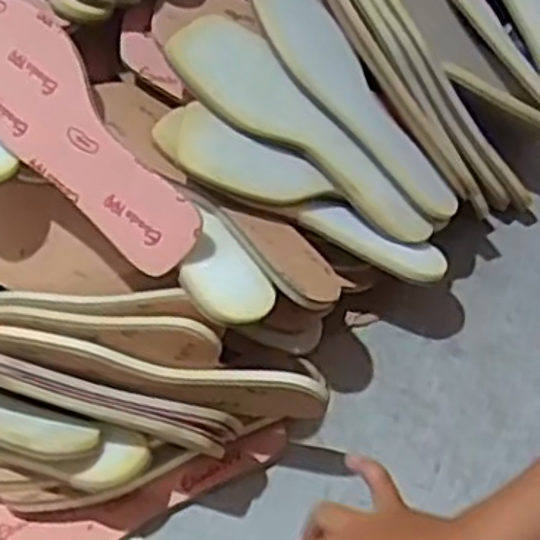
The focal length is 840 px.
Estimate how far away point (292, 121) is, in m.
0.635
